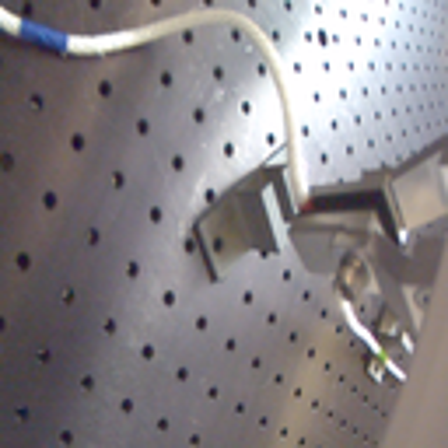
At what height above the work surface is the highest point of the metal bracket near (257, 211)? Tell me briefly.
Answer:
Its top is 2.7 centimeters up.
